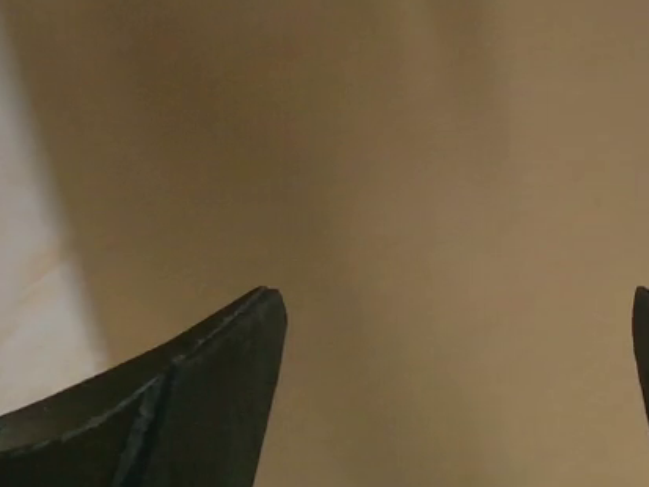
### how far is it the surface at (414, 104) to the surface at (245, 219)
A: 14.8 cm B: 7.3 cm
B

### the camera and the surface at (205, 190) less than 10 cm apart?
A: Yes B: No
B

### Which object lies further away from the lens, the surface at (414, 104) or the surface at (47, 373)?
A: the surface at (414, 104) B: the surface at (47, 373)
B

### I want to know how far the surface at (245, 219) is from the camera.
A: 14.0 cm B: 25.3 cm
B

### the surface at (355, 332) further than 12 cm from cam
A: No B: Yes
B

### The surface at (560, 325) — depth?
A: 26.8 cm B: 12.4 cm C: 58.0 cm
A

### Say the depth of the surface at (491, 219).
A: 25.1 cm B: 7.3 cm C: 13.5 cm
A

